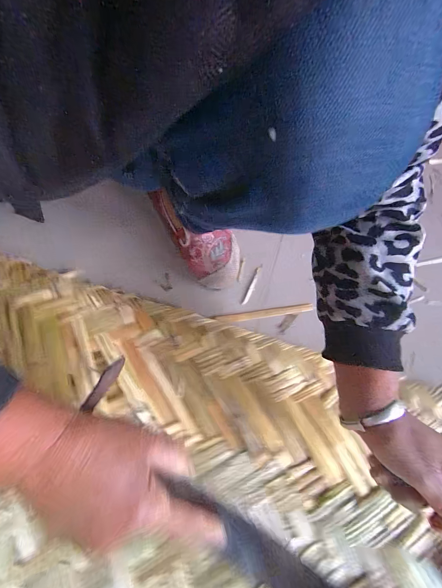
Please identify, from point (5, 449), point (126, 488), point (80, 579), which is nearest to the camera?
point (5, 449)

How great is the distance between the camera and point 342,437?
1.180 feet

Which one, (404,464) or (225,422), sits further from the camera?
(225,422)

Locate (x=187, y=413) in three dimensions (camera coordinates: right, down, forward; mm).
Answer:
(-46, 161, 356)

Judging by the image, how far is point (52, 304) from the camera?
0.38 m

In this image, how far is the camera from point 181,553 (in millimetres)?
314

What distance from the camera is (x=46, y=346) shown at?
342mm

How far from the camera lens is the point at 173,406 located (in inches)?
14.09

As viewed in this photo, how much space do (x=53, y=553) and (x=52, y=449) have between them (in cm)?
27.2

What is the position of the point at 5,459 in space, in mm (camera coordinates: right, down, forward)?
(-119, 92, 147)

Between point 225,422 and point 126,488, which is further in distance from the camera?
point 225,422

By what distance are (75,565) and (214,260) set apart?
0.42m

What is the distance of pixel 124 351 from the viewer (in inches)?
14.58

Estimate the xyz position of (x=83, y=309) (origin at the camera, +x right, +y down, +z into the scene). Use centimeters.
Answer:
(-20.0, 2.3, 38.5)

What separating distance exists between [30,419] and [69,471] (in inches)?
1.57

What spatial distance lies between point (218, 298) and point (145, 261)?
15.9 cm

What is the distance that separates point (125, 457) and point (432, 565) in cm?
43.3

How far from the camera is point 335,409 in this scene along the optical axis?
37.0cm

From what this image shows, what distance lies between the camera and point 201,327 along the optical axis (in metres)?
0.40

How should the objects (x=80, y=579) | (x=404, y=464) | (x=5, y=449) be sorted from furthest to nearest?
1. (x=80, y=579)
2. (x=404, y=464)
3. (x=5, y=449)

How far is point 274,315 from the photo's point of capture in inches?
17.34

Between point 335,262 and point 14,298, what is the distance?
0.43m

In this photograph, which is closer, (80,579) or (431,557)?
(80,579)
